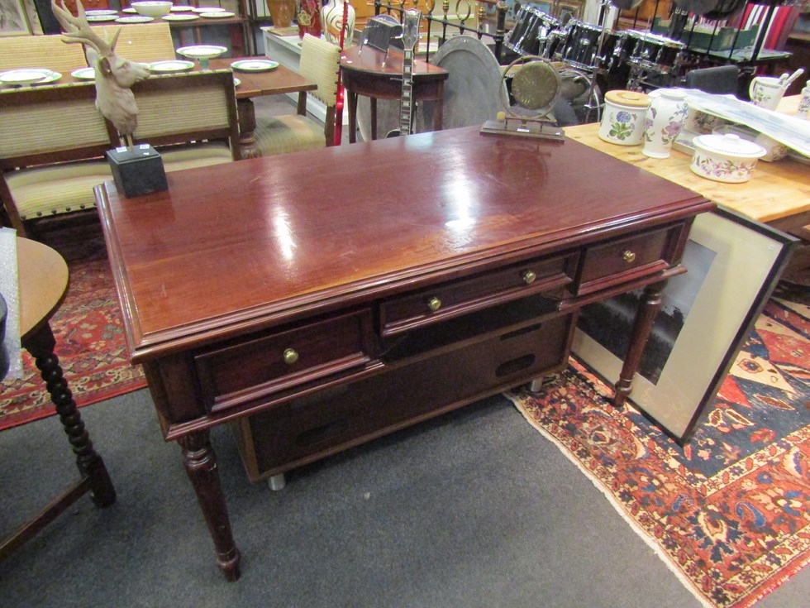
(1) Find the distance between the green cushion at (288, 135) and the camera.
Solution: 338.2 cm
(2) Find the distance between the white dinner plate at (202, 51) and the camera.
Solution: 346.2 cm
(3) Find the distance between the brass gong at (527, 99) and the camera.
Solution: 217.7 cm
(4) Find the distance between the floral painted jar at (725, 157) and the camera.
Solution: 201.4 cm
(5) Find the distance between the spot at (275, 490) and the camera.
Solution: 207.8 cm
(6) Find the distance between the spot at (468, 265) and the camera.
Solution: 160.3 cm
